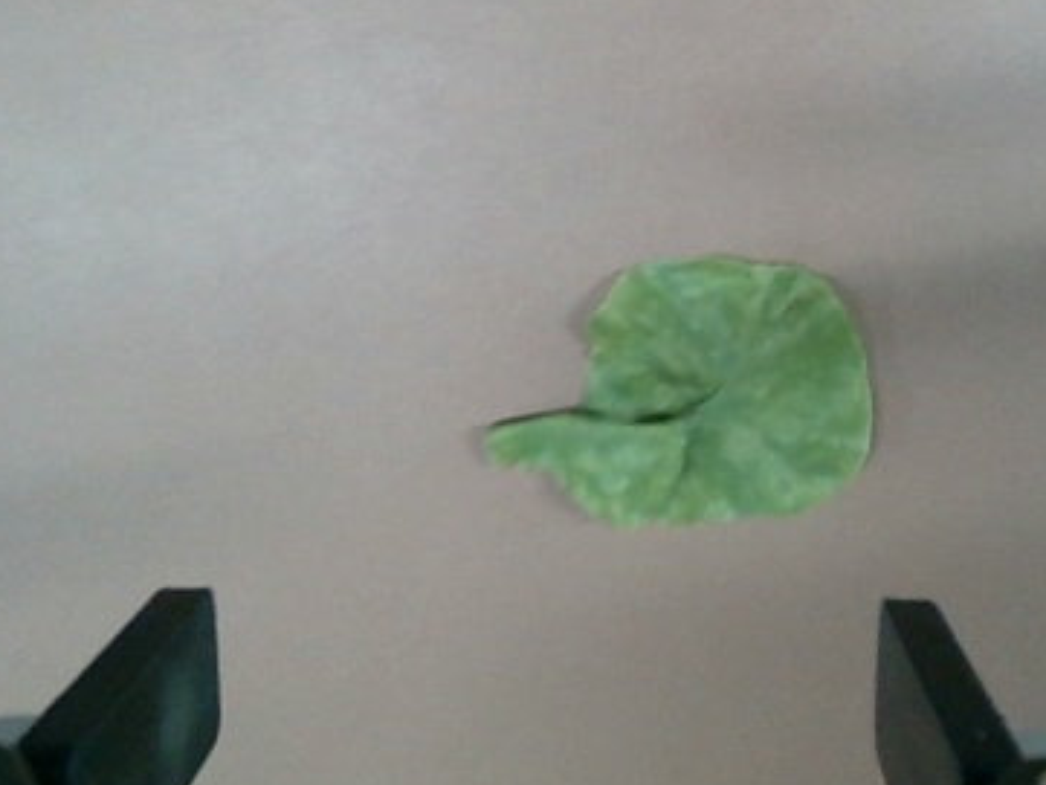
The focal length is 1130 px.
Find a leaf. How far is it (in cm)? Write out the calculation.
Position in the image: (696, 430)
Endpoints: (664, 263), (686, 522)
Apparent size = sqrt((686 - 664)^2 + (522 - 263)^2) = 260 px
Real size ≈ 10.2 cm
Distance = focal length * real size / apparent size = 1130 * 10.2 / 260 = 44.3 cm
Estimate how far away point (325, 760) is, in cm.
44.5
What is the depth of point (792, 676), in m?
0.445
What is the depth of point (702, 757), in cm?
44.7
